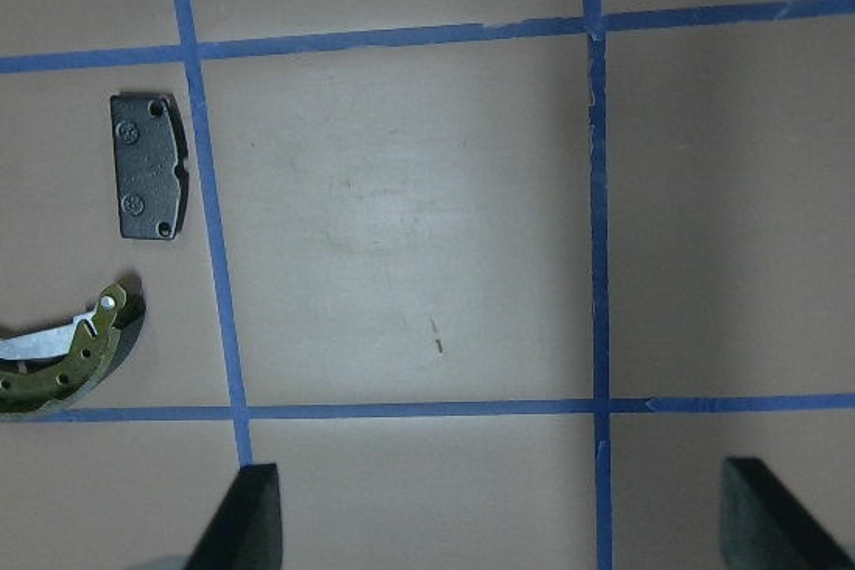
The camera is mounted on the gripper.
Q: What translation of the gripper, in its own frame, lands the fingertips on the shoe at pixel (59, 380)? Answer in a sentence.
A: It's 265 millimetres to the left, 86 millimetres down and 304 millimetres forward in the gripper's frame.
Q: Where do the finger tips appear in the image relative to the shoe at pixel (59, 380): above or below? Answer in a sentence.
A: In the image, the finger tips are below the shoe at pixel (59, 380).
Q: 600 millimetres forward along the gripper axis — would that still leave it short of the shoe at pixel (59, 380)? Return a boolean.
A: false
